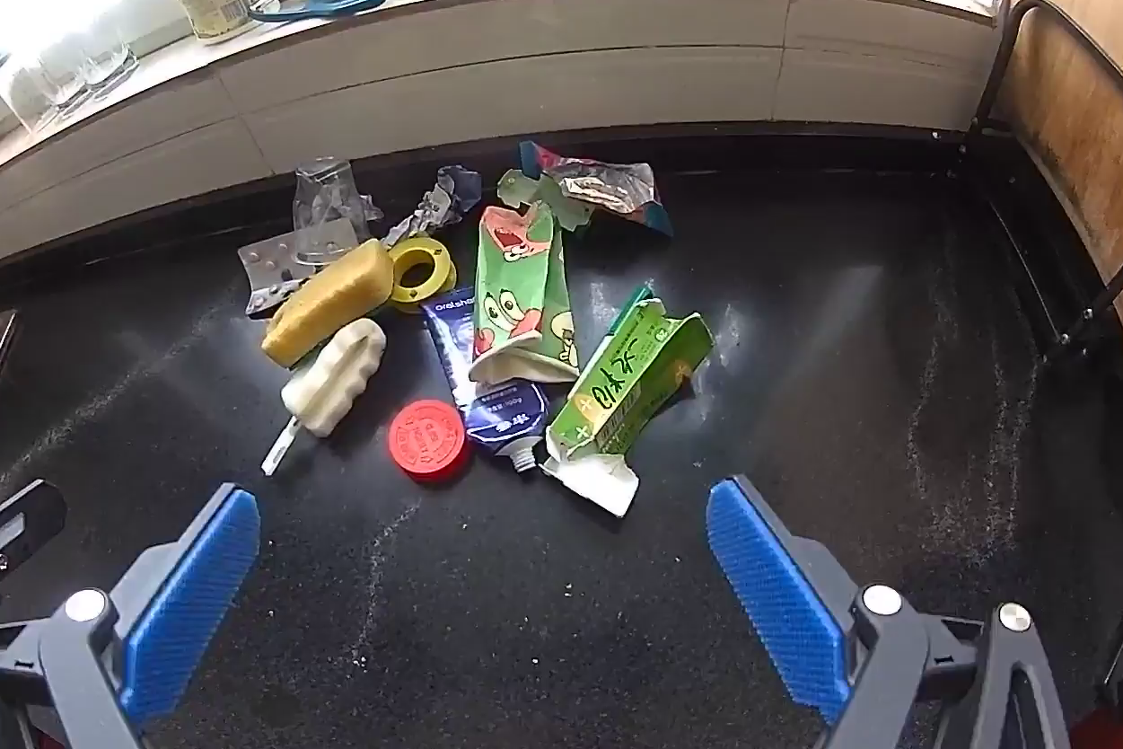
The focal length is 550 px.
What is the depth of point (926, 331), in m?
0.313
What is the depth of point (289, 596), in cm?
30.7
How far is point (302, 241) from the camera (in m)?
0.419
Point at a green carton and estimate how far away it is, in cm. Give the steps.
Position in the image: (648, 351)
Opposite edges: (591, 356), (661, 405)
Size in the image = sqrt((661 - 591)^2 + (405 - 356)^2) = 85 px
True size ≈ 5.2 cm
Depth = focal length * true size / size in the image = 550 * 5.2 / 85 = 33.6 cm
